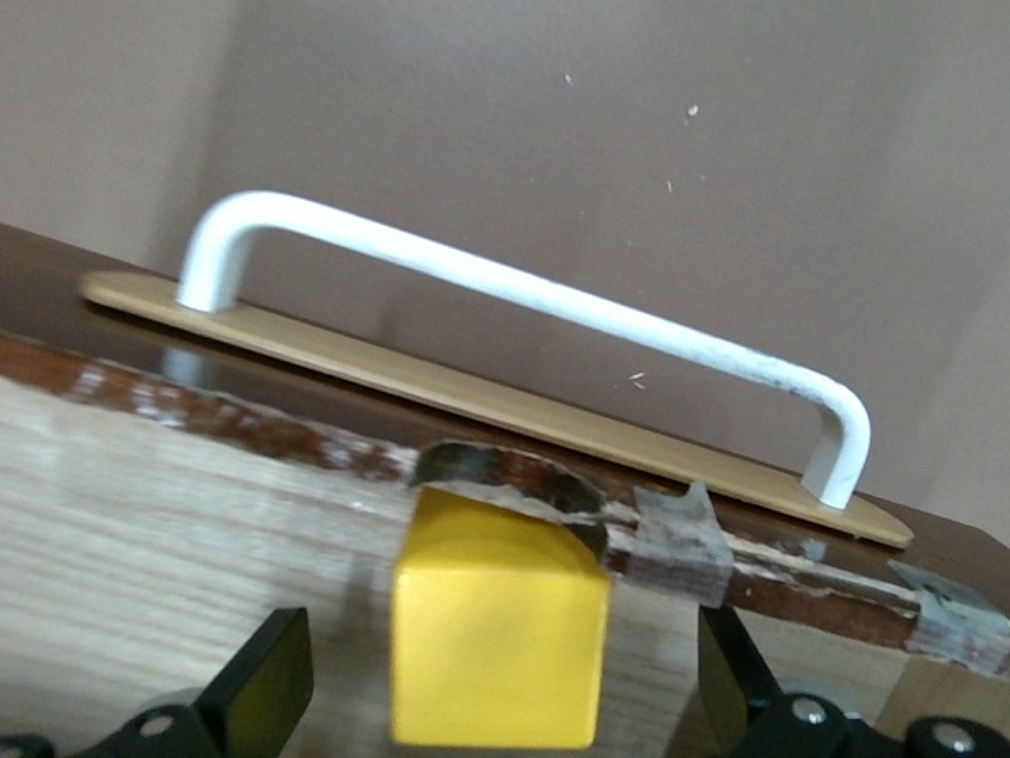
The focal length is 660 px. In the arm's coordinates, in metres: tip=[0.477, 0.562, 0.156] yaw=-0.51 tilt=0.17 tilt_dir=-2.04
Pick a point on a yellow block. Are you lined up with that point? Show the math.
Yellow block: at (499, 624)
Where the gripper would land: (505, 617)
Gap right in the image ≈ 0.001 m
Gap up in the image ≈ 0.021 m
Image right, in the arm's axes = (cos(yaw), sin(yaw)) = (cos(-0.51), sin(-0.51)) = (0.873, -0.488)
Image up, in the arm's axes = (-sin(yaw), cos(yaw)) = (0.488, 0.873)
Move = gap right × image right + gap up × image up = 0.001 × (0.873, -0.488) + 0.021 × (0.488, 0.873) = (0.011, 0.018) m
Goal = tip + move = (0.477, 0.562) + (0.011, 0.018) = (0.488, 0.580) m
Length of the move = √(0.011² + 0.018²) = 0.021 m
Lined up (within 0.02 m)? 0.021 ≥ 0.02, so no
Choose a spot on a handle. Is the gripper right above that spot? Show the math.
Handle: at (530, 298)
Where the gripper would land: (505, 617)
Gap right in the image ≈ 0.008 m
Gap up in the image ≈ 0.079 m
Image right, in the arm's axes = (cos(yaw), sin(yaw)) = (cos(-0.51), sin(-0.51)) = (0.873, -0.488)
Image up, in the arm's axes = (-sin(yaw), cos(yaw)) = (0.488, 0.873)
Move = gap right × image right + gap up × image up = 0.008 × (0.873, -0.488) + 0.079 × (0.488, 0.873) = (0.046, 0.065) m
Goal = tip + move = (0.477, 0.562) + (0.046, 0.065) = (0.523, 0.627) m
Length of the move = √(0.046² + 0.065²) = 0.080 m
Lined up (within 0.02 m)? 0.080 ≥ 0.02, so no
